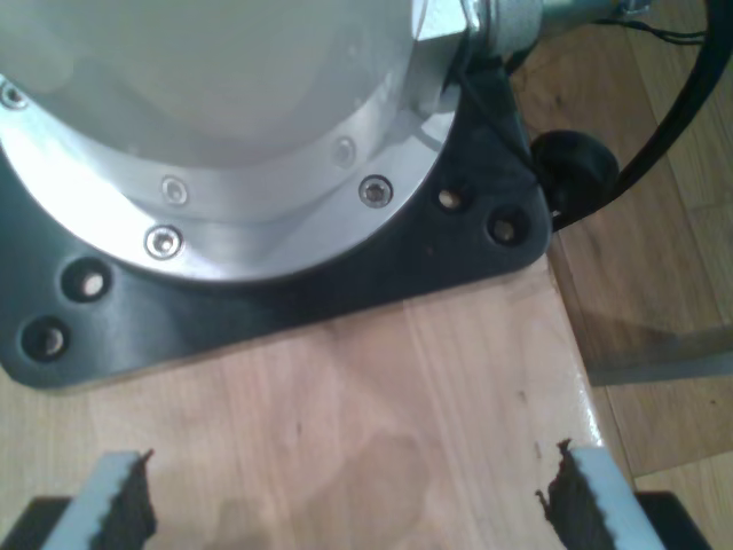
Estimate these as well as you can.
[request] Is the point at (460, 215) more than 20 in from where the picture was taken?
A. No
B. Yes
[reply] A
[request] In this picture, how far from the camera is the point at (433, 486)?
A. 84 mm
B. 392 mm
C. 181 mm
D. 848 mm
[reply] C
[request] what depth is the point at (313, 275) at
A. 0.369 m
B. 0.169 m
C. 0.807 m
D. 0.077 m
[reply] B
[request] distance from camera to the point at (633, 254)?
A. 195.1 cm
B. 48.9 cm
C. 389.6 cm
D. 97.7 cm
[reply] D
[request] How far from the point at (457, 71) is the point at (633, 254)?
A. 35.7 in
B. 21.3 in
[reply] A
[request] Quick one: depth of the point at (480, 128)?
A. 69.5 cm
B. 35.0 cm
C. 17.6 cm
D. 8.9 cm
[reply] C
